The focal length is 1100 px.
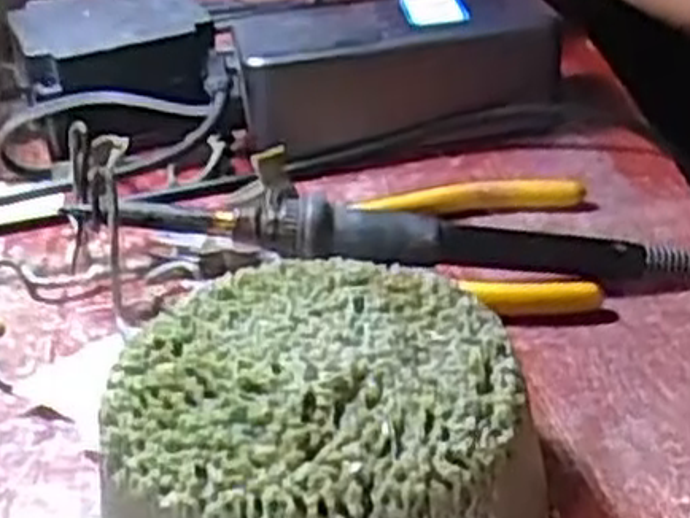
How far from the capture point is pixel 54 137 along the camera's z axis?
0.456m

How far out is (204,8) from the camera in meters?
0.475

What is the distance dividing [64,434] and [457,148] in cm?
20.4

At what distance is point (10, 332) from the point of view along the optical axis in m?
0.370

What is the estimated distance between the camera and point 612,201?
1.345 ft

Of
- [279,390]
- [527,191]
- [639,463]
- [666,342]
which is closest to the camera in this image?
[279,390]

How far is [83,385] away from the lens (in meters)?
0.341

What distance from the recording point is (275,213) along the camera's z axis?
1.180 ft

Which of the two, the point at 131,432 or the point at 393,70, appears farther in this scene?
the point at 393,70

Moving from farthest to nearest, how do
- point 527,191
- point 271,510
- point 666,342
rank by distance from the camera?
point 527,191
point 666,342
point 271,510

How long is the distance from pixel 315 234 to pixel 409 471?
134 millimetres

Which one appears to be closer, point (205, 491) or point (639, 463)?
point (205, 491)

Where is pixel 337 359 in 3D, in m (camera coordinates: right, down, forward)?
(-0.002, 0.024, 0.267)

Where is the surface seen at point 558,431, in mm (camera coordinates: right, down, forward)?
(60, 48, 309)

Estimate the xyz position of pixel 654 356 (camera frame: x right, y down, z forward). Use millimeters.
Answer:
(94, 30, 332)

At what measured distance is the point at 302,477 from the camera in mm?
238

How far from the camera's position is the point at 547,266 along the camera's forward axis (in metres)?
0.363

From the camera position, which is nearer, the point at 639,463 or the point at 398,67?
the point at 639,463

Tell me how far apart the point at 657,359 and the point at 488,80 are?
0.512ft

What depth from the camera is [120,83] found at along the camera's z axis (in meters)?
0.452

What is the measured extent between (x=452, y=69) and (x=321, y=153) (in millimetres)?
62

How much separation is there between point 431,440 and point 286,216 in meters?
0.132

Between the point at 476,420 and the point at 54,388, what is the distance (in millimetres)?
147
